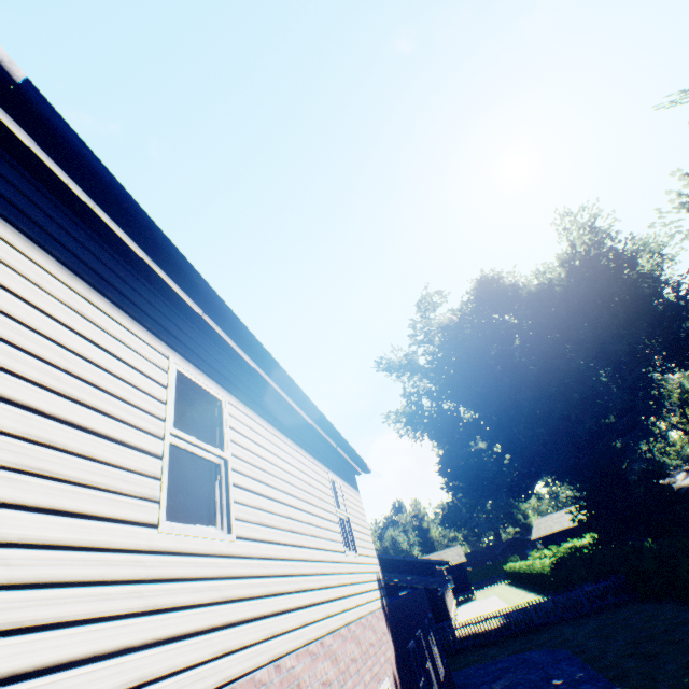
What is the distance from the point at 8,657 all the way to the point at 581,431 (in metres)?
35.3

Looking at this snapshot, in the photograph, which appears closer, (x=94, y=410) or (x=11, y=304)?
(x=11, y=304)

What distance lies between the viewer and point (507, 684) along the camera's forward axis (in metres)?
12.8

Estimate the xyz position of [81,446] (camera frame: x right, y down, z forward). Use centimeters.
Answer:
(-163, 63, 213)

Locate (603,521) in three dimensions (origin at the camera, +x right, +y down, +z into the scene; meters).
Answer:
(19.52, 13.35, 25.97)

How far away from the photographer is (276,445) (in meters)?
5.18

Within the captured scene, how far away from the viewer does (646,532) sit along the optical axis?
25188 millimetres

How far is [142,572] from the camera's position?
2.21 metres

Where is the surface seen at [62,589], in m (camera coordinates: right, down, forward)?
(-1.42, 1.24, 1.74)

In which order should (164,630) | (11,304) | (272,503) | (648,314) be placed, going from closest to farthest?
(11,304) < (164,630) < (272,503) < (648,314)

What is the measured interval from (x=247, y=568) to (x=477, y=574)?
90.1m

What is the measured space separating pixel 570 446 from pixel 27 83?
34141 millimetres

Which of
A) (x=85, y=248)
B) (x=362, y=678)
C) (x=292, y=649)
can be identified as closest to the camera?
(x=85, y=248)

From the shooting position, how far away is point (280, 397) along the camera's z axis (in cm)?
586

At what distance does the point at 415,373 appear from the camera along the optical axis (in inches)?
1437

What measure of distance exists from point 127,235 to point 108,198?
368 mm

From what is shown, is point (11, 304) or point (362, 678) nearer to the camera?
point (11, 304)

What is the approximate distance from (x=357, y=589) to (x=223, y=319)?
5.67 meters

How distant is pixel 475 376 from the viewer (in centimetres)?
3222

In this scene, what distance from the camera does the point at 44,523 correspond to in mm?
1772

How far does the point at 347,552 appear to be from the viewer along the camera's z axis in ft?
21.6

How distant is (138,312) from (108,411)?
1.08 m

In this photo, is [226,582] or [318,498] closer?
[226,582]
